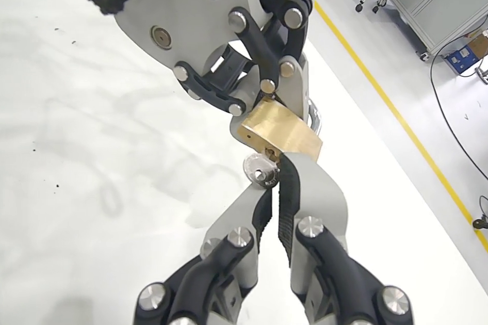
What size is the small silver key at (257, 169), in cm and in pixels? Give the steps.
Physical span ≈ 1.8 cm
Endpoints: (243, 162), (277, 179)
Apparent span = sqrt((277 - 243)^2 + (179 - 162)^2) = 38 px
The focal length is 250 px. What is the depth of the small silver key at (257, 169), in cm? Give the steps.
Depth = focal length * physical span / apparent span = 250 * 1.8 / 38 = 11.8 cm
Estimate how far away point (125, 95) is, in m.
0.249
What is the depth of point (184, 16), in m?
0.107
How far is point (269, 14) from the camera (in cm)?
11.0
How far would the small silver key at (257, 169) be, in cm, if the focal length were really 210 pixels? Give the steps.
Depth = focal length * physical span / apparent span = 210 * 1.8 / 38 = 9.9 cm
